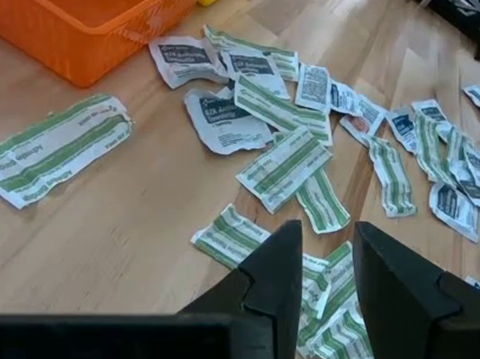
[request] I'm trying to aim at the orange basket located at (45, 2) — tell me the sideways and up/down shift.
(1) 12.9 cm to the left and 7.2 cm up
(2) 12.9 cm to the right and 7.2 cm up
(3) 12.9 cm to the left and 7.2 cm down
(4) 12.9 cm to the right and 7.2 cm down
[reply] 1
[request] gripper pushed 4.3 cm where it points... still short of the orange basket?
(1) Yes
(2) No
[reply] 1
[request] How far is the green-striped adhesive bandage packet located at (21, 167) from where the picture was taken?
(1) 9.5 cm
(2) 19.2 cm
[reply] 2
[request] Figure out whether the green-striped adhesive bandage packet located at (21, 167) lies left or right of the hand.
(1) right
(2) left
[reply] 2
